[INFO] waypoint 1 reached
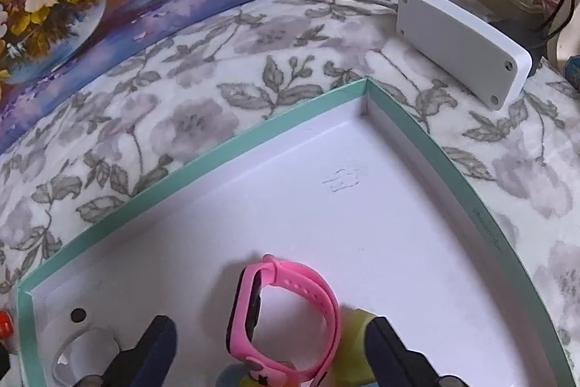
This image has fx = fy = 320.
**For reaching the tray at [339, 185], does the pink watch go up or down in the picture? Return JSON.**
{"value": "up"}

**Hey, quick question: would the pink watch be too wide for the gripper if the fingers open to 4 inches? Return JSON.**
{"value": false}

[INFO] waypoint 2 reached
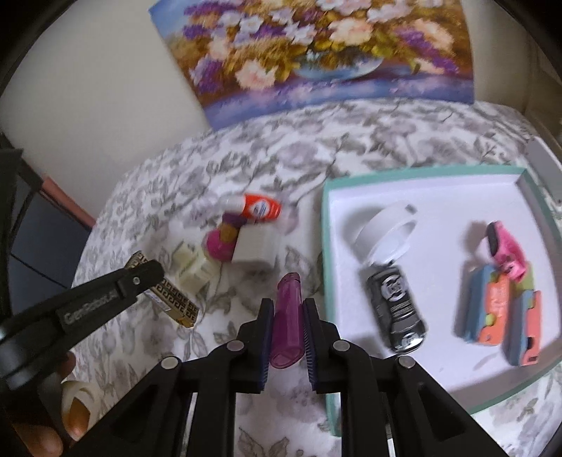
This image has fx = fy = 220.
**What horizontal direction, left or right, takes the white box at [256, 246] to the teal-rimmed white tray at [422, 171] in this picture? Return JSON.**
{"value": "right"}

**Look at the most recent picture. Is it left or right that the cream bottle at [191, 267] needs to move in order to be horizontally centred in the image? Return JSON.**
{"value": "right"}

